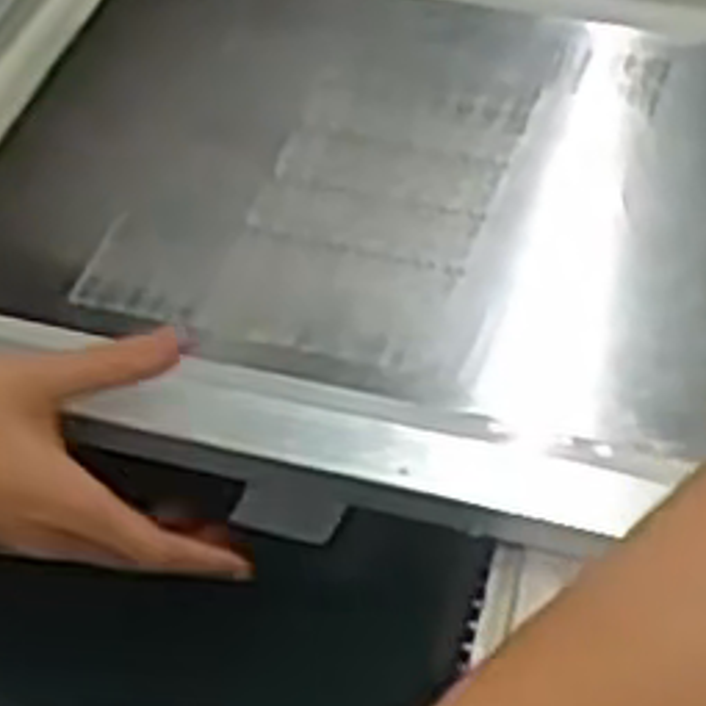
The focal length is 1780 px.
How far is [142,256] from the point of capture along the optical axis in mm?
736

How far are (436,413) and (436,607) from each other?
0.250ft

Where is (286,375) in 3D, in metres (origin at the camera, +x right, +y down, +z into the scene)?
(-0.026, 0.009, 0.706)

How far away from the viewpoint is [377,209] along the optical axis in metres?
0.77

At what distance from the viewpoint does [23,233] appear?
74.5 cm

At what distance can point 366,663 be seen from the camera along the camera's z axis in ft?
2.21

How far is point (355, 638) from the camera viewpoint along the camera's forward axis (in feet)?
2.21

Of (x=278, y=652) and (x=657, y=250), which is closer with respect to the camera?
(x=278, y=652)

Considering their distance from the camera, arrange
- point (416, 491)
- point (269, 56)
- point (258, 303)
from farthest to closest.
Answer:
point (269, 56) → point (258, 303) → point (416, 491)

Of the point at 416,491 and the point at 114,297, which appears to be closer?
the point at 416,491

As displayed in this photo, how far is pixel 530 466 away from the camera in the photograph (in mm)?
655

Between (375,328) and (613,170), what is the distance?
14.1cm

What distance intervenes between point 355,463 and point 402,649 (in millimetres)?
74

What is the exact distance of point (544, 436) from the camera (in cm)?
68.1

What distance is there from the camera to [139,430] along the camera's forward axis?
0.67m

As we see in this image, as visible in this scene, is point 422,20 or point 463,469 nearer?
point 463,469

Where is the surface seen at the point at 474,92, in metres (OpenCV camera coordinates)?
(0.056, -0.120, 0.821)

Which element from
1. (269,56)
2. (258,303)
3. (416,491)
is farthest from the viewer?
(269,56)

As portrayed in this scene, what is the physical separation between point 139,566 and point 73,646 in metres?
0.06

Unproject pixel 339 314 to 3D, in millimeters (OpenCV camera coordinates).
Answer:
(-5, -16, 729)

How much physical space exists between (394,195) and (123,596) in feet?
0.70

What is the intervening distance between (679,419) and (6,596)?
26.7 cm

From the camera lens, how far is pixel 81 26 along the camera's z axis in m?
0.85
